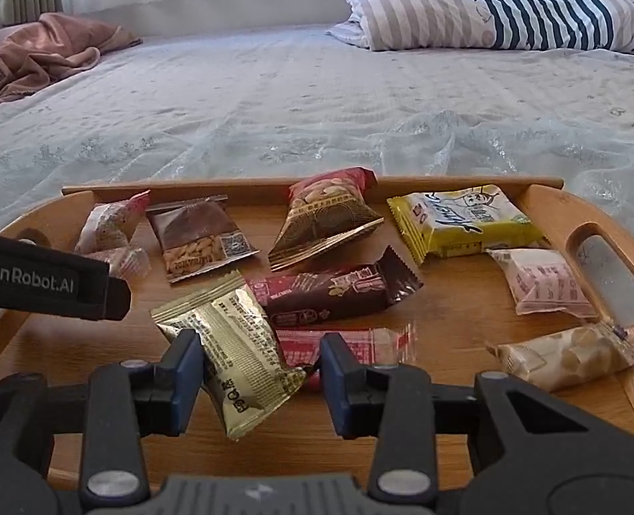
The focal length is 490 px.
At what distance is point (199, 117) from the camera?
0.58 meters

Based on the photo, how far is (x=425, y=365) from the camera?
21.1 centimetres

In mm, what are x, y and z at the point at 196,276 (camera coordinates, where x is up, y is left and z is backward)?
(-11, 67, -274)

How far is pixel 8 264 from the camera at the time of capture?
115 millimetres

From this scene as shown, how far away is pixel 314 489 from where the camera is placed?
0.06 metres

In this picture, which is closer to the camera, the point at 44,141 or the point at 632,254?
the point at 632,254

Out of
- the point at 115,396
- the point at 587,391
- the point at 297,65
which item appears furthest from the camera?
the point at 297,65

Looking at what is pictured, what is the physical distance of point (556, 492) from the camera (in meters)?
0.06

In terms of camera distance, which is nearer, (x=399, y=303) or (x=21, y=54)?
(x=399, y=303)

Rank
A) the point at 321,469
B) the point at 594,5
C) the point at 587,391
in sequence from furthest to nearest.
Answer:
the point at 594,5, the point at 587,391, the point at 321,469

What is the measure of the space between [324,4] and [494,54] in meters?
0.71

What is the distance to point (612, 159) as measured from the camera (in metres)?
0.38

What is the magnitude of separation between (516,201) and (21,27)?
134.2cm

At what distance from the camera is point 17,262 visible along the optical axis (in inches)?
4.65

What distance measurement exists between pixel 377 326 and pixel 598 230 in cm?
14.6

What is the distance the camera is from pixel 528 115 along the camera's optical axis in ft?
1.90

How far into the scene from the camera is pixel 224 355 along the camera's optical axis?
0.14 meters

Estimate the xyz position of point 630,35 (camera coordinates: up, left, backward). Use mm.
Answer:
(574, -878, -1062)

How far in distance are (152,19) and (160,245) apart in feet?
4.98

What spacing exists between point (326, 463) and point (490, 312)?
116mm

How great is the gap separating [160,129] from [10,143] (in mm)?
231

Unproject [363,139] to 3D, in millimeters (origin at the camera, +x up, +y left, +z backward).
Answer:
(111, -45, -462)

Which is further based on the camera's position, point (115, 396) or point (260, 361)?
point (260, 361)
